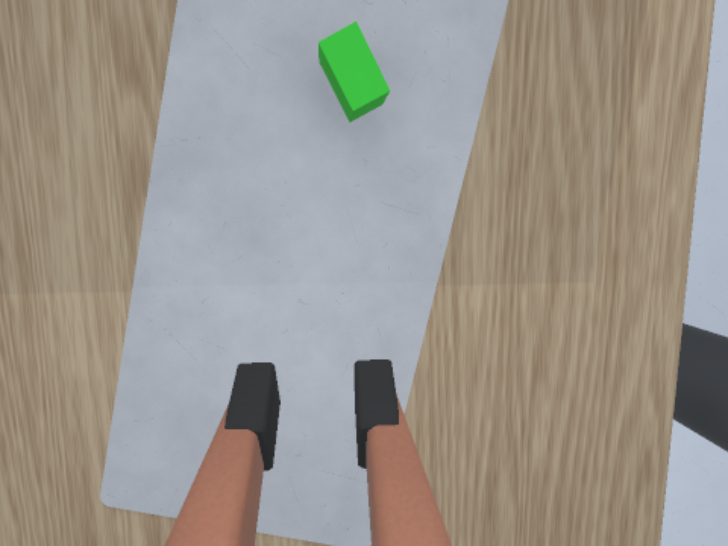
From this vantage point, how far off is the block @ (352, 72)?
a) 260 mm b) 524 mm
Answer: a
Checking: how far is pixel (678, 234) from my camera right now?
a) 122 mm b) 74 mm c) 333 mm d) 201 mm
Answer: c
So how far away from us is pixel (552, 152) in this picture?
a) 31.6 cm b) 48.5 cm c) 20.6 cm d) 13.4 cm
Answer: a
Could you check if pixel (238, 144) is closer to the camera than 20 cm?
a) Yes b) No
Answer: b
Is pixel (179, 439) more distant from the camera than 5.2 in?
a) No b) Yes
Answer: b
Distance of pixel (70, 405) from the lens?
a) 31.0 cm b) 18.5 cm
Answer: a
